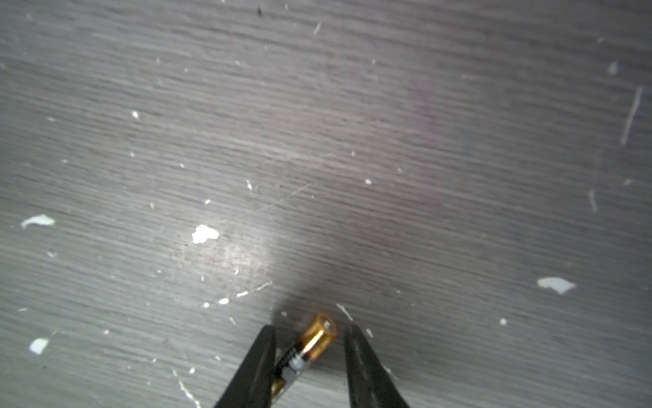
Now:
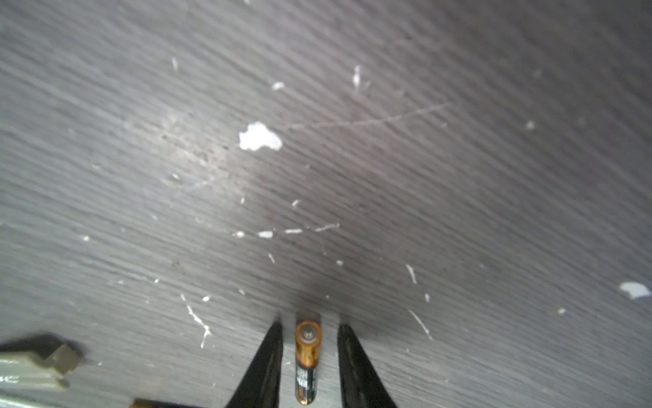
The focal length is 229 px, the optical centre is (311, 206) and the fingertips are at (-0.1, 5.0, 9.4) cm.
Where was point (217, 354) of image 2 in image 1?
out of view
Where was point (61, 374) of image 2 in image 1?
out of view
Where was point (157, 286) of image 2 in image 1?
[155, 366]
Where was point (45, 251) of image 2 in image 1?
[80, 349]
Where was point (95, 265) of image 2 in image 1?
[112, 354]
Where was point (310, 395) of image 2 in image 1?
out of view
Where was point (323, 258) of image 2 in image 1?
[270, 312]
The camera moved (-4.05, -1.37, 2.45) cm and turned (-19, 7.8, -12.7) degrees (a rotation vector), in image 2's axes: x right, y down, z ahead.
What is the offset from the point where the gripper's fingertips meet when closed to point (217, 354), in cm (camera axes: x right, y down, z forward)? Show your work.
In image 1: out of view, so can't triangulate
Depth ≈ 10.5 cm
Right of the camera ≈ -4.3 cm
Down from the camera ≈ 6.4 cm
Offset = (right, down, depth) − fingertips = (-4.3, 6.4, 10.5) − (-0.1, 5.0, 9.4) = (-4.2, 1.4, 1.1) cm
Between the fingers? maybe
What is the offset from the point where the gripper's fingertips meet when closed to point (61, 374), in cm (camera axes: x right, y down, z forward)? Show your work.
In image 1: out of view, so can't triangulate
Depth ≈ 9.9 cm
Right of the camera ≈ -10.9 cm
Down from the camera ≈ 6.9 cm
Offset = (right, down, depth) − fingertips = (-10.9, 6.9, 9.9) − (-0.1, 5.0, 9.4) = (-10.8, 1.9, 0.5) cm
Between the fingers? no
